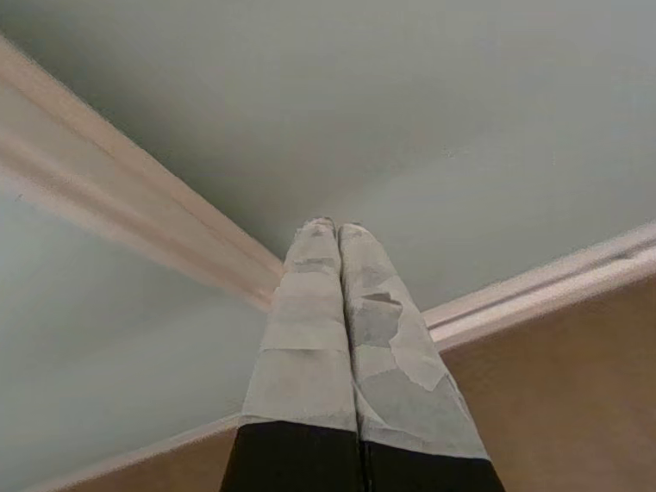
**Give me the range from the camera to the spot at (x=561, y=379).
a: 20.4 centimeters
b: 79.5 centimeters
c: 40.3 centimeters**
b

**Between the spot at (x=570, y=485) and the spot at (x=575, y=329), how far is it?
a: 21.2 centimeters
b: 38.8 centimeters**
a

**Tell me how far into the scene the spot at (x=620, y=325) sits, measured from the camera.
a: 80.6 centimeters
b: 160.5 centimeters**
a

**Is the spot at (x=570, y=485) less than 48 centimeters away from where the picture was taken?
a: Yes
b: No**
b

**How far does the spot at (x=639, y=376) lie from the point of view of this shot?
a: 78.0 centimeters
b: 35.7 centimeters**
a

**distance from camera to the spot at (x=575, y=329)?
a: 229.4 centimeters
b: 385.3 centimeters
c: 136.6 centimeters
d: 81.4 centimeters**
d

